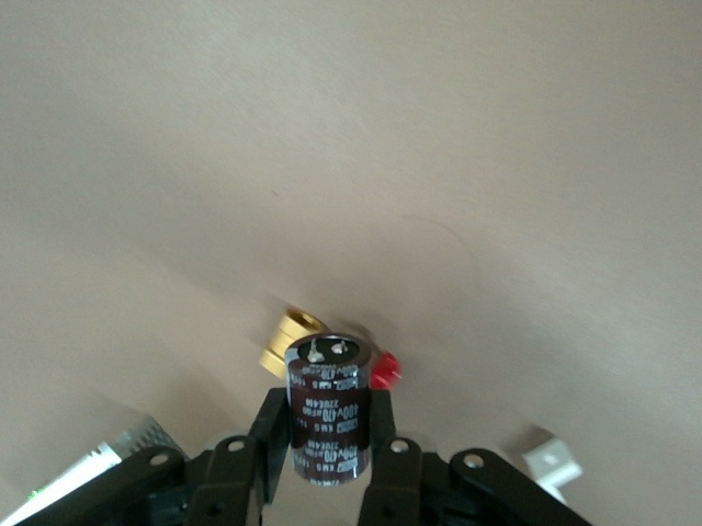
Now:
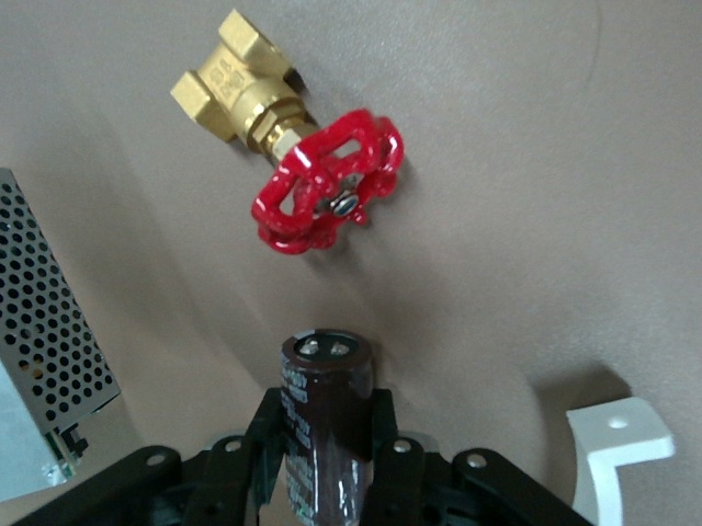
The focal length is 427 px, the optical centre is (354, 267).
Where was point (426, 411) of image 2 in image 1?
hidden
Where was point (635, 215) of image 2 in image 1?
[525, 346]
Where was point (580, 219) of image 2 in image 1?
[498, 356]
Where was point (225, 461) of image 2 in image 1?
on the gripper
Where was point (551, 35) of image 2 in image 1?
[453, 272]
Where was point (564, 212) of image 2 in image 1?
[488, 354]
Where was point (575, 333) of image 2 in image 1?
[515, 413]
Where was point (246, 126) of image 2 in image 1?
hidden
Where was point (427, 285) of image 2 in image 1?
[427, 411]
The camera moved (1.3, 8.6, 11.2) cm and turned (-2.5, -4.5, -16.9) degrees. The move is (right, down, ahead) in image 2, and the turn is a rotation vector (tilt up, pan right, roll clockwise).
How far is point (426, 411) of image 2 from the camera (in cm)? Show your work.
Same point in image 1: hidden, so can't triangulate
Depth by eye ≈ 16.6 cm
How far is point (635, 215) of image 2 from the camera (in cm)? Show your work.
Same point in image 1: (525, 346)
Lens distortion: small
With the camera's turn undone = (525, 346) rotated by (2.5, 4.5, 16.9) degrees = (534, 382)
Disparity in y = 382 − 215 = 167 px
Pixels from centre = 382 − 267 = 115 px
Depth = (focal length × move down − pixels from centre × move ahead) / disparity = (427 × 8.6 − 115 × 11.2) / 167 = (3672.2 − 1288) / 167 = 2384.2 / 167 = 14.3 cm
